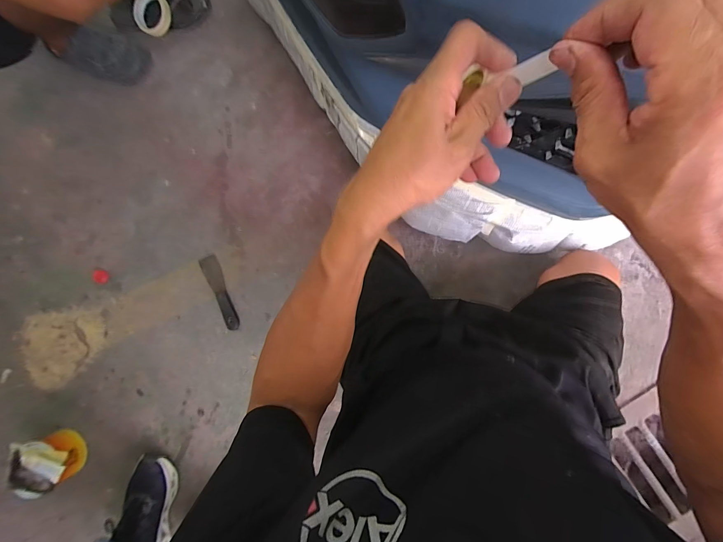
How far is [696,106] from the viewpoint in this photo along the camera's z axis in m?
0.135

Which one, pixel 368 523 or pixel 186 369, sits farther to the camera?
pixel 186 369

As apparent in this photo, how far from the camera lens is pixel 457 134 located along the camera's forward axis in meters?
0.224

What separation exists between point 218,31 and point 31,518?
1.529 metres

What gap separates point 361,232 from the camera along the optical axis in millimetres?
243

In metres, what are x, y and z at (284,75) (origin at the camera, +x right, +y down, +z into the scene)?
(-0.199, -0.506, 0.847)

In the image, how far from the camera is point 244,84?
86.5 centimetres

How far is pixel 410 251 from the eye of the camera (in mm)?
808

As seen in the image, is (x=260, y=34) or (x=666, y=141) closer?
(x=666, y=141)

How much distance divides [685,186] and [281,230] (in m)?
0.791

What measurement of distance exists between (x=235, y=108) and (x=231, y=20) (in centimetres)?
24.4

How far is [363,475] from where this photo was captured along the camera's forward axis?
0.785ft

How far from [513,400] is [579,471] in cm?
8.0

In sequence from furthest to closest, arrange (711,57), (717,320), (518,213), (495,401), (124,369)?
(124,369)
(518,213)
(495,401)
(717,320)
(711,57)

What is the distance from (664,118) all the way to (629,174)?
0.099 ft

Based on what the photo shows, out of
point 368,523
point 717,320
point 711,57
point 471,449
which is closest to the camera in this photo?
point 711,57

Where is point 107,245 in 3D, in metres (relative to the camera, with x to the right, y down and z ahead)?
(-0.771, -0.078, 0.992)

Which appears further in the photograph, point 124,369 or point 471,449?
point 124,369

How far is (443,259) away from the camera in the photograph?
793 millimetres

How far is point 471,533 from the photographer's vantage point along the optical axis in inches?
8.13

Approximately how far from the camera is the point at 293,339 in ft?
0.938

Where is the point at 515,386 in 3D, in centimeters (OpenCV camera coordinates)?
(16.6, 12.5, 35.1)

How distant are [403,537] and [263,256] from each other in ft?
2.379
